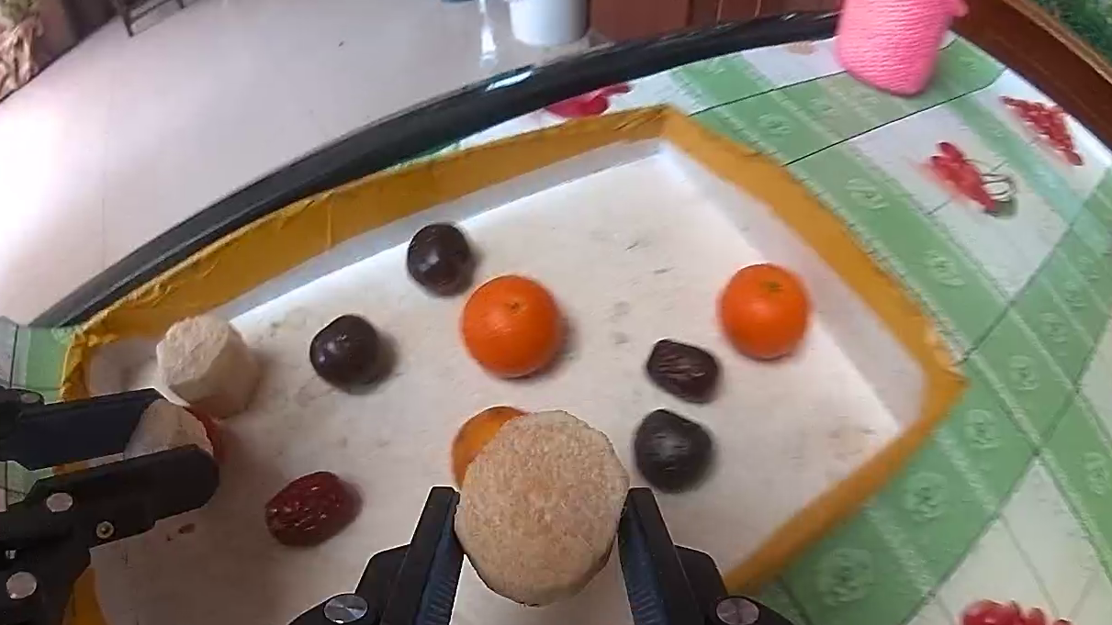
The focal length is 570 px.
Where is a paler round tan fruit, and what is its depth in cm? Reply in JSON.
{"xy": [541, 505], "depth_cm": 10.5}
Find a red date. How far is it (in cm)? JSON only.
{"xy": [311, 508], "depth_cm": 16.2}
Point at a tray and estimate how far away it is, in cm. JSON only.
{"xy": [633, 215], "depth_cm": 24.2}
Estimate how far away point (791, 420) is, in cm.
18.7
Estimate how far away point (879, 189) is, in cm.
25.3
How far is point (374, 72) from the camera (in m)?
1.667
